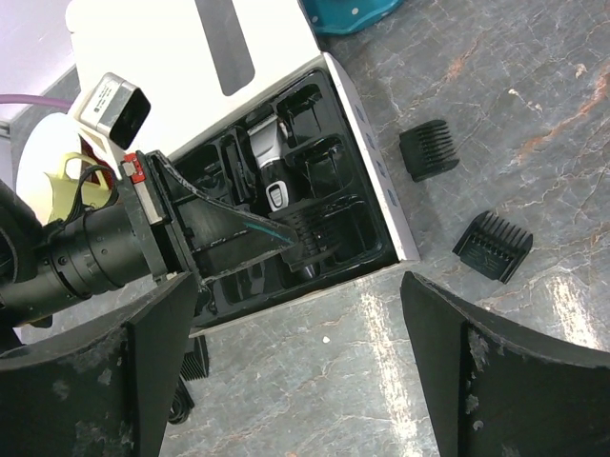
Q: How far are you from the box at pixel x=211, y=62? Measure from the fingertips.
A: Around 0.347 m
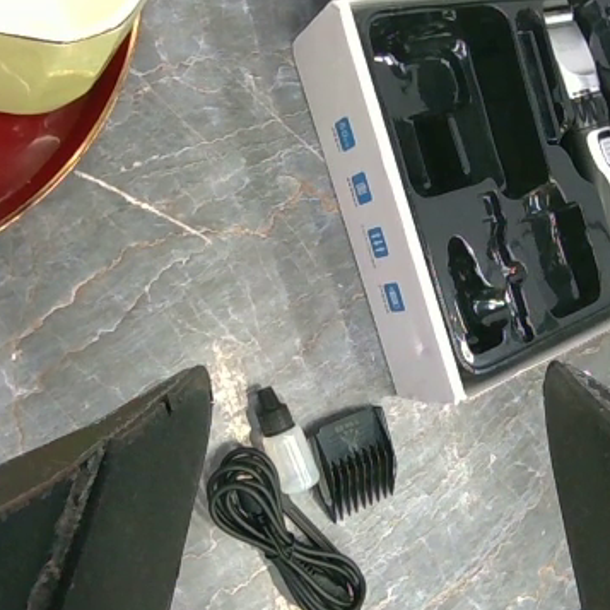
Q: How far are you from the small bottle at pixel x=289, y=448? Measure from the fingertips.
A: Around 0.197 m
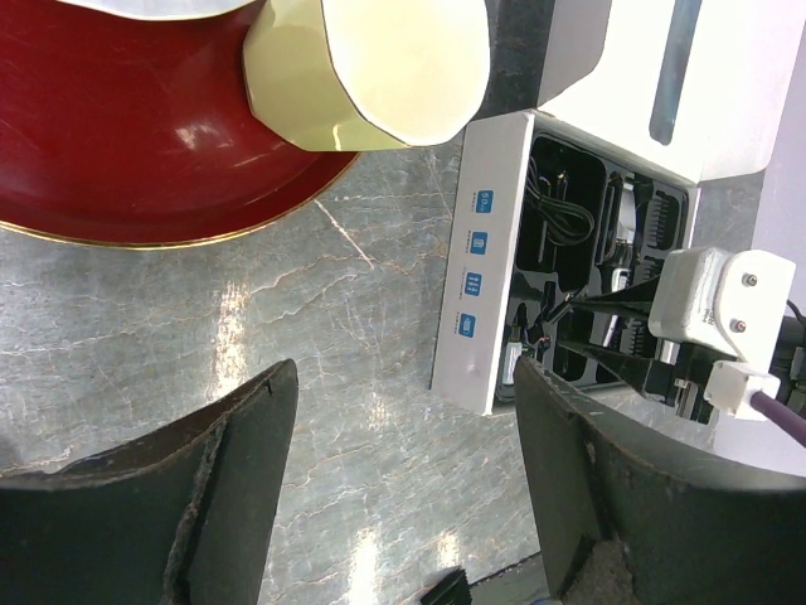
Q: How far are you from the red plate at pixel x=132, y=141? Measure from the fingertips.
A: Around 0.183 m
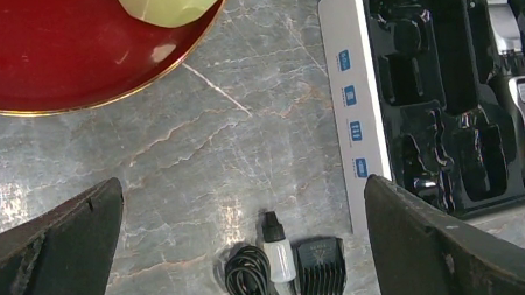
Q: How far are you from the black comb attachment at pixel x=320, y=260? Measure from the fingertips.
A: Around 0.247 m
